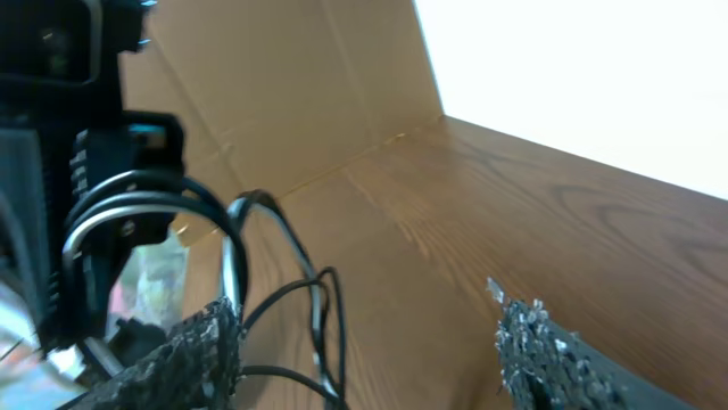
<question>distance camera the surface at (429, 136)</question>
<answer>around 99.8 centimetres</answer>
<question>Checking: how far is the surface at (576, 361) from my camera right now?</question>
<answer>around 6.4 centimetres</answer>
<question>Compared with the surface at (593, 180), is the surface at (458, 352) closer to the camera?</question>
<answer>yep</answer>
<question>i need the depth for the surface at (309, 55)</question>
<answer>around 91.2 centimetres</answer>
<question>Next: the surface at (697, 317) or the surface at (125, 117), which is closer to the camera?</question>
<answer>the surface at (125, 117)</answer>
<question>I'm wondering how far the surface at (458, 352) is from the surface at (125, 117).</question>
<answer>around 41.2 centimetres</answer>
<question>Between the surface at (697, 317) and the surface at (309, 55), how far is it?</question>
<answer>around 86.2 centimetres</answer>
